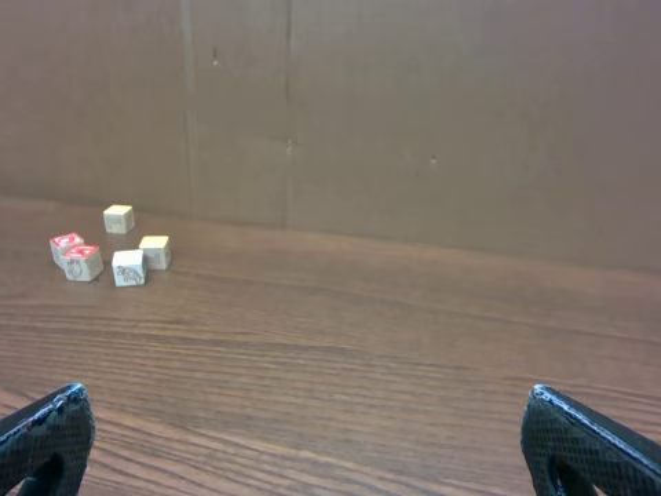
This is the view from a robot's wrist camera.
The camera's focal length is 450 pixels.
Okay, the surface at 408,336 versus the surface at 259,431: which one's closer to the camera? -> the surface at 259,431
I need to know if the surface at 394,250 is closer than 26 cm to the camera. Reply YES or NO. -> NO
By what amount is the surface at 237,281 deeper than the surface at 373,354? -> ~10.2 cm
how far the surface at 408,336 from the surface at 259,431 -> ~17.6 cm
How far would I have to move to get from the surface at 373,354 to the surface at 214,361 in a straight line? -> ~14.1 cm
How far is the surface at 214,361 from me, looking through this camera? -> ~38.0 cm
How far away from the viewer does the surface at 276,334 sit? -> ~42.1 cm
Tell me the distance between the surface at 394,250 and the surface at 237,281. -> ~21.8 cm
